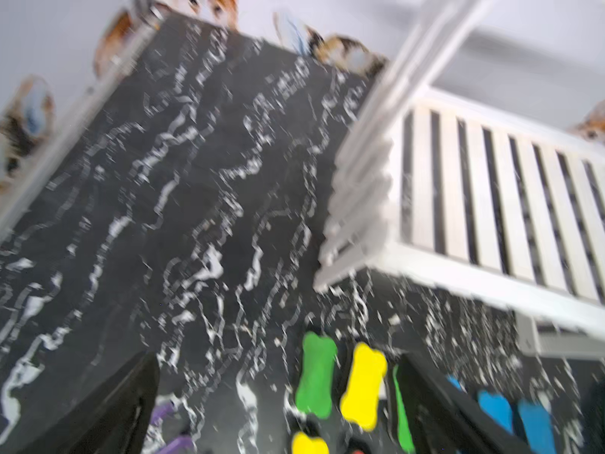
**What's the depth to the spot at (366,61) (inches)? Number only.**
20.2

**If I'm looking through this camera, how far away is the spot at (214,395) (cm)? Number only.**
26.0

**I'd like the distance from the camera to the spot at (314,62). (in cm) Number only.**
48.6

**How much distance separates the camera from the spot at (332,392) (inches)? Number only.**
11.4

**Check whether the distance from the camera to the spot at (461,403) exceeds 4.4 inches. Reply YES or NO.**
NO

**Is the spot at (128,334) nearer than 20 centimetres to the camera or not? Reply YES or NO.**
NO

